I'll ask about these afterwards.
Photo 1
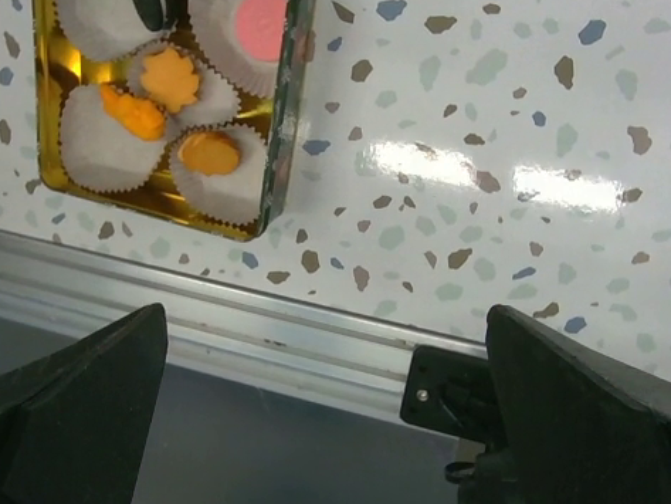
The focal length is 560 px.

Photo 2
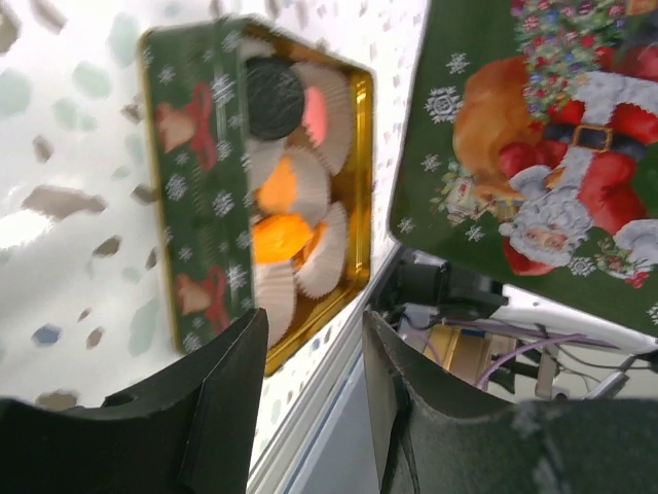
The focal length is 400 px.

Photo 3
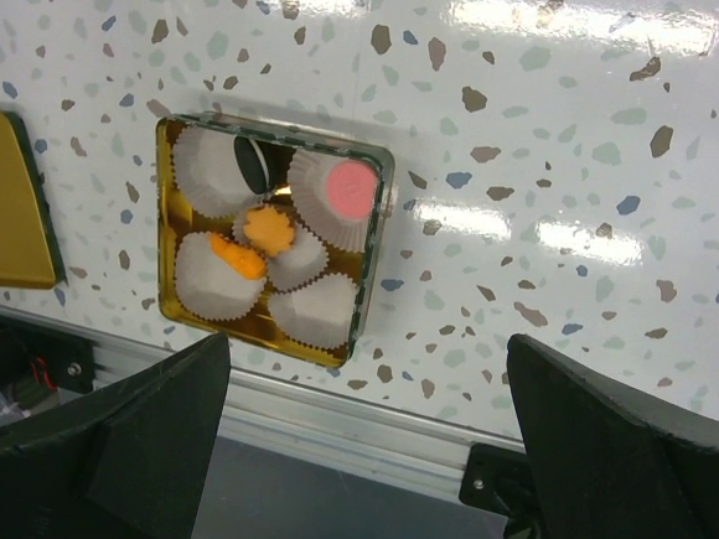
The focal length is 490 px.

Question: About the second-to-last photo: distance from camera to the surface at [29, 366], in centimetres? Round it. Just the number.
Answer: 15

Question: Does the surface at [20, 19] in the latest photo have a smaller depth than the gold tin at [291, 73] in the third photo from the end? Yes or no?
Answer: No.

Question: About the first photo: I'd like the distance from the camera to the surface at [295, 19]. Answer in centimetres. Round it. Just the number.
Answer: 32

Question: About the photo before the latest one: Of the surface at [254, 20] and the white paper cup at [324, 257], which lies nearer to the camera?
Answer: surface at [254, 20]

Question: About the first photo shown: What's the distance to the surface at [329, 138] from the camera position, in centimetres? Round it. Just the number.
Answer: 39

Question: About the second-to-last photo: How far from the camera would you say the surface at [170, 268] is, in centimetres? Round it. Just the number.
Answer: 20

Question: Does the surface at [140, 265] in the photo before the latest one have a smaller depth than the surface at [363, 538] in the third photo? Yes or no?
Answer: Yes.

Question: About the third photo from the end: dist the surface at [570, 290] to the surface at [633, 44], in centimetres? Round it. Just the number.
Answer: 16

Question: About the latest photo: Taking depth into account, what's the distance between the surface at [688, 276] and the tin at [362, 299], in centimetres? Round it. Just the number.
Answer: 24

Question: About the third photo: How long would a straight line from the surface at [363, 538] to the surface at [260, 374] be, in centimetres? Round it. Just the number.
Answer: 22

